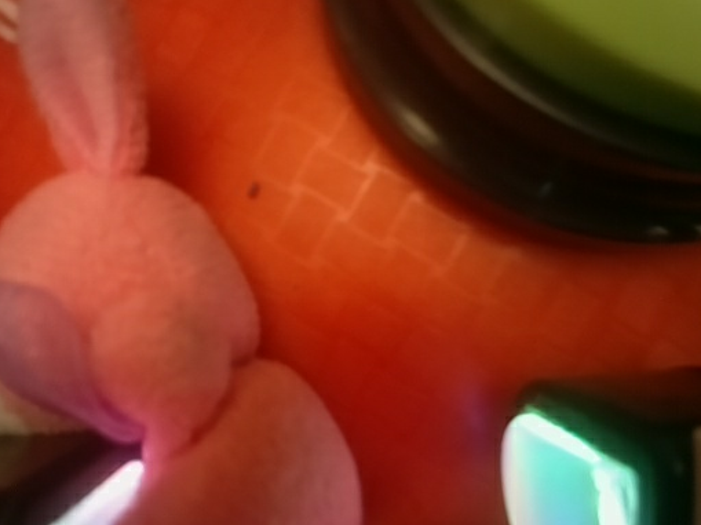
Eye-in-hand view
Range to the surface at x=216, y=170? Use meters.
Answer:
0.076m.
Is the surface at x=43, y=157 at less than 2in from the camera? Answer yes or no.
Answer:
No.
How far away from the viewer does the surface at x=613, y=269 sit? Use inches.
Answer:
2.9in.
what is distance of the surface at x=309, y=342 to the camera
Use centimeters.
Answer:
7.4cm.
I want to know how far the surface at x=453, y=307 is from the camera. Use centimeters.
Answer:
7.4cm.
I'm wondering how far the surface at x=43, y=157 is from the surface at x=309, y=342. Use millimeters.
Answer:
56mm.
